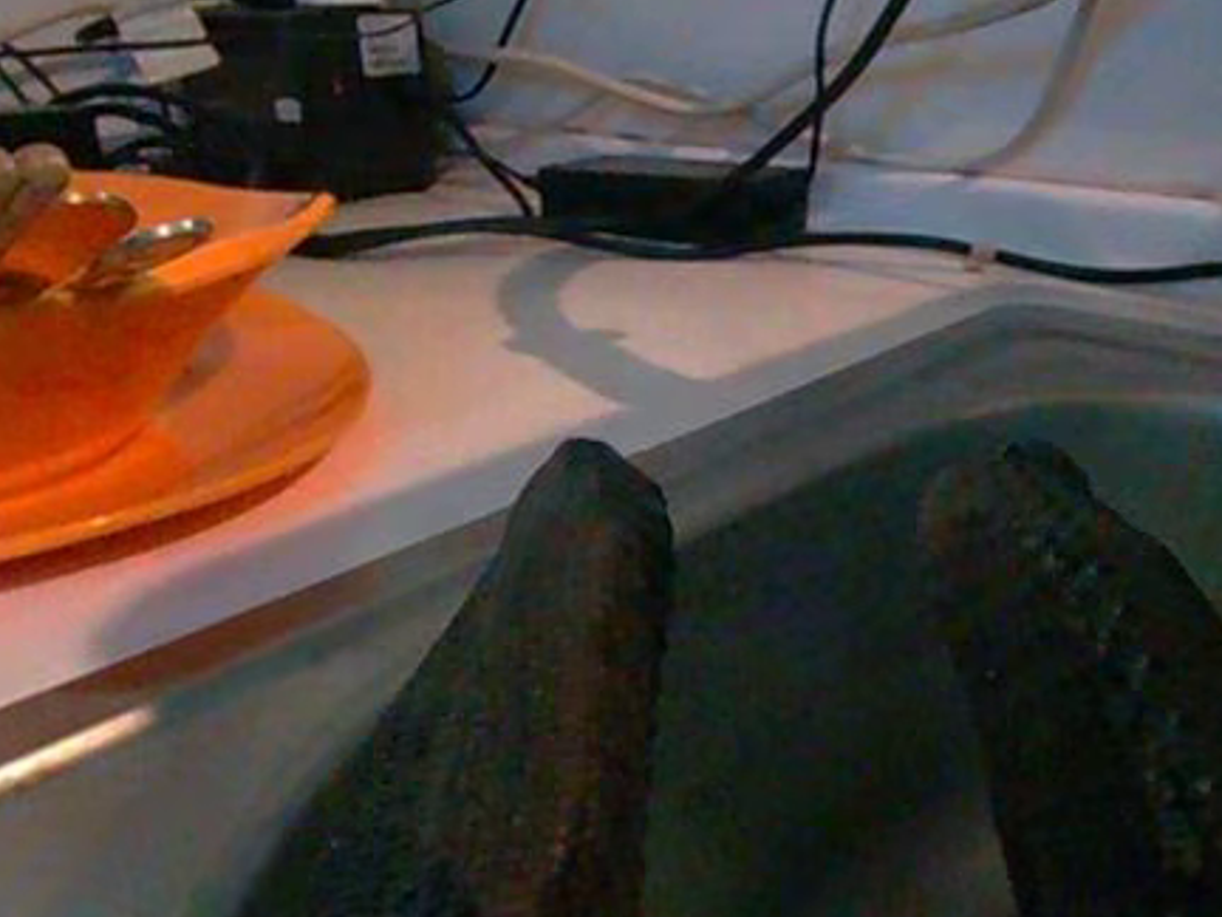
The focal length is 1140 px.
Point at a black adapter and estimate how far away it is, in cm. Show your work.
Position in the image: (632, 193)
Edge pixels: (667, 243), (674, 161)
Span in the image = √((674 - 667)² + (243 - 161)²) = 82 px
Actual span ≈ 3.9 cm
Distance from the camera = focal length · actual span / span in the image = 1140 · 3.9 / 82 = 54.2 cm
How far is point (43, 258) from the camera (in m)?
0.201
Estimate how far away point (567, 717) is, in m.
0.066
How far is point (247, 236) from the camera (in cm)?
25.8
